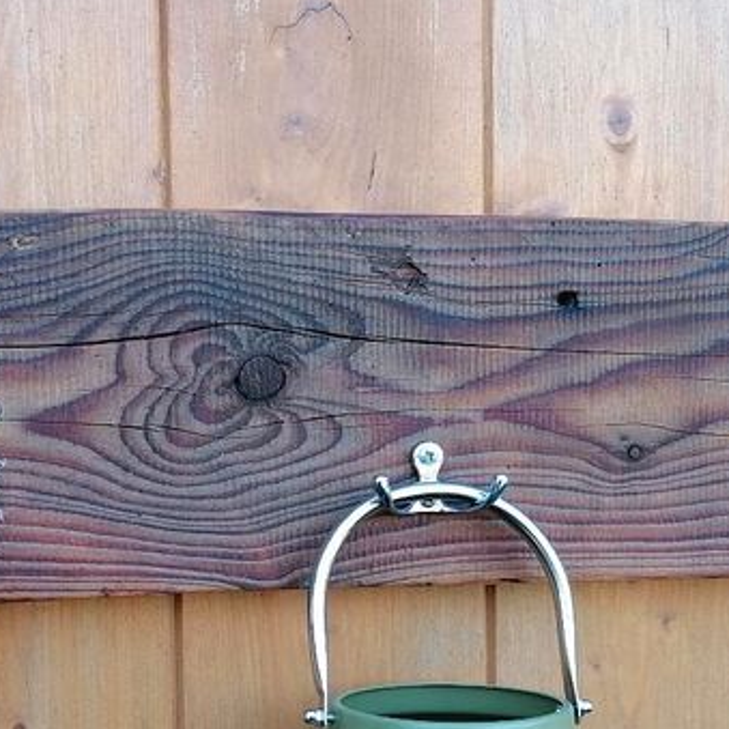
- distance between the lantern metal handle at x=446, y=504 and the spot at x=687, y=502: 10.7 centimeters
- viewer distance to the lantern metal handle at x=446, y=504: 75.6 centimeters
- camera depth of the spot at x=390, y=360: 75.7 centimeters
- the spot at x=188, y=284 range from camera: 73.4 centimeters
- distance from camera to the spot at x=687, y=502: 78.7 centimeters
